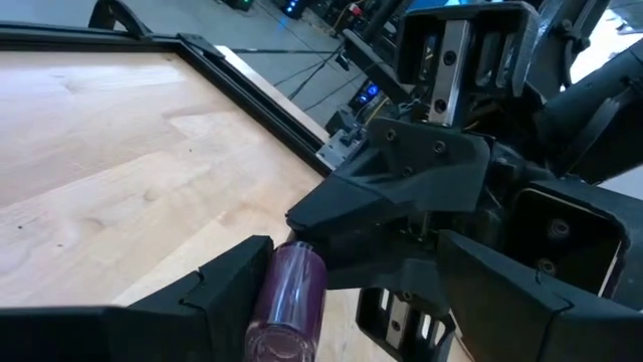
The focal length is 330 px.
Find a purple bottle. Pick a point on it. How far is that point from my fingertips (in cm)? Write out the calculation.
Where the fingertips would meet: pixel (354, 241), depth ≈ 11.0 cm
Purple bottle: pixel (282, 333), depth ≈ 7.4 cm
Forward = object depth - fingertip depth = 7.4 - 11.0 = -3.6 cm
Right of the fingertips ≈ -2.0 cm
Down from the fingertips ≈ 1.5 cm
Total distance = √(forward² + right² + down²) = √((-3.6)² + (-2.0)² + 1.5²) = 4.4 cm
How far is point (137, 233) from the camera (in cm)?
25.7
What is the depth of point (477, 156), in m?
0.13
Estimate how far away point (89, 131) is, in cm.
30.0
